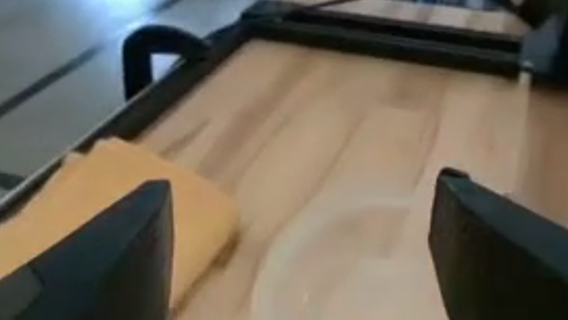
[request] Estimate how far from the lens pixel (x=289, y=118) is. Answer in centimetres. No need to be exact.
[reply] 64 cm
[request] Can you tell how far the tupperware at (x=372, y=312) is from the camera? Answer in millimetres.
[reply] 427 mm
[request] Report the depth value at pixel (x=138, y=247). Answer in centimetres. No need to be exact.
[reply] 8 cm
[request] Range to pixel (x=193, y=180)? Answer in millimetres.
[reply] 487 mm
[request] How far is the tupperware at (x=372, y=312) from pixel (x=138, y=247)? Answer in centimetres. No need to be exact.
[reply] 36 cm
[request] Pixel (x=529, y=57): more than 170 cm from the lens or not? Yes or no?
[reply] no
